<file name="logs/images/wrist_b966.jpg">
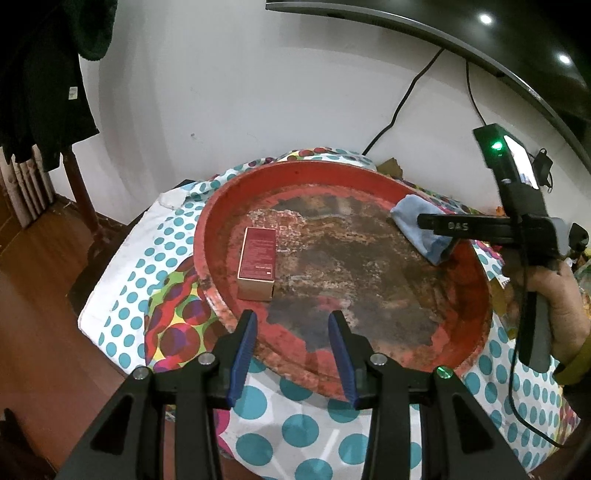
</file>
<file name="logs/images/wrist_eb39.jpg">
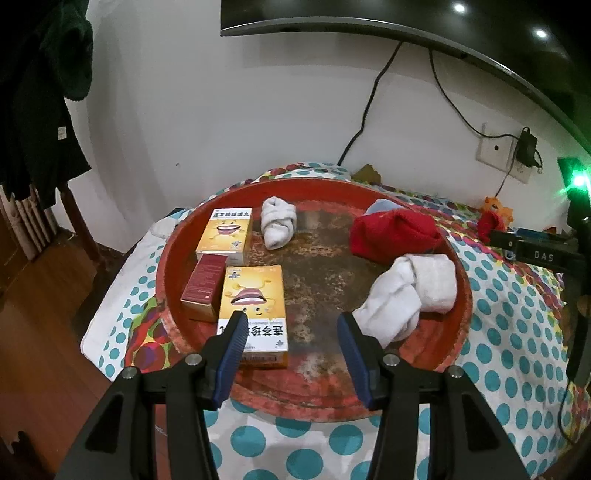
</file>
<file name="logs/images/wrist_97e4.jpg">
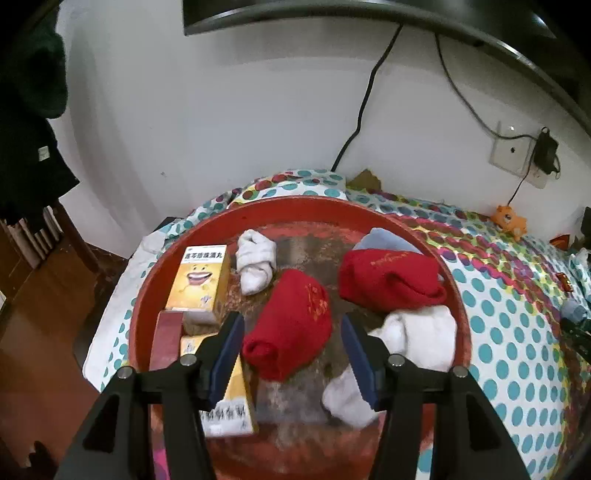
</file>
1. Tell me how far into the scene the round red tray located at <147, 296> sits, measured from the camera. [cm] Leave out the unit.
19.2
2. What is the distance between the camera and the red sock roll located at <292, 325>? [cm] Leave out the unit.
15.7
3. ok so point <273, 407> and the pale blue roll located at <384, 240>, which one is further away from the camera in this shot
pale blue roll located at <384, 240>
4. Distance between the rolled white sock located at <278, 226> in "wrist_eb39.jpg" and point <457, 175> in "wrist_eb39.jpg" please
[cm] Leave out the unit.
39.8
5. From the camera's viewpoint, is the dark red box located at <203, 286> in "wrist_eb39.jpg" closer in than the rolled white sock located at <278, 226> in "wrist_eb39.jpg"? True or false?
true
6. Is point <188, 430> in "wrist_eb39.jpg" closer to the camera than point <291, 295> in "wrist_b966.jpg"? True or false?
true
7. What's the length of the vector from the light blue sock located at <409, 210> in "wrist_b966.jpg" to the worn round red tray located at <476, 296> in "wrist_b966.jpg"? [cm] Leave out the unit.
14.0
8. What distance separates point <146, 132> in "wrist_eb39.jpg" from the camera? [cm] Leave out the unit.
49.7
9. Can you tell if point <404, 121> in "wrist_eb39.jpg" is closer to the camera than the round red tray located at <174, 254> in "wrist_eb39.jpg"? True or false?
false
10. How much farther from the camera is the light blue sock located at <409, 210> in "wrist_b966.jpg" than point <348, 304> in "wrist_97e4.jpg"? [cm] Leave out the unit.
4.4
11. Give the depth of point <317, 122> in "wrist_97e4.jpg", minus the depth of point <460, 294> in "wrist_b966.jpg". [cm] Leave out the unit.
12.4
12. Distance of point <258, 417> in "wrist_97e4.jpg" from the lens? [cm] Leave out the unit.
14.5
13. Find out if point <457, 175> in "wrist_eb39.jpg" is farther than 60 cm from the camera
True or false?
false
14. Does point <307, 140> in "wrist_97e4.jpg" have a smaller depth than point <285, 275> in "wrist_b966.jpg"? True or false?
false
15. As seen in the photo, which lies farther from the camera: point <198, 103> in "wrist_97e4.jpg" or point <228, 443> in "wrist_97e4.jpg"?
point <198, 103> in "wrist_97e4.jpg"
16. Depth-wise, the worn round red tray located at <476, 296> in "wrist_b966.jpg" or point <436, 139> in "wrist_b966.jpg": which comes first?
worn round red tray located at <476, 296> in "wrist_b966.jpg"
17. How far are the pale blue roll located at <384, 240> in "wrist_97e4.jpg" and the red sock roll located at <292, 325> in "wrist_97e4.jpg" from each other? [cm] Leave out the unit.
13.0
